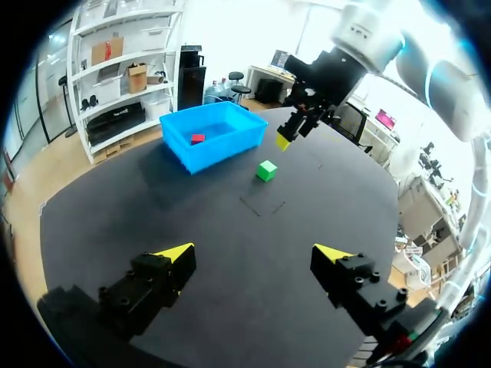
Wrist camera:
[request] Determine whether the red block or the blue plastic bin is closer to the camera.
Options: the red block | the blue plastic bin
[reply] the red block
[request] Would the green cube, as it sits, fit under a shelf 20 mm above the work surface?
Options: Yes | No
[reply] No
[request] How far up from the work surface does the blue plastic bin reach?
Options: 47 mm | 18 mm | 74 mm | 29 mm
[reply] 74 mm
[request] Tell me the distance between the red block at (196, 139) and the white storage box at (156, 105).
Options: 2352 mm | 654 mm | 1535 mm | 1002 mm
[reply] 1535 mm
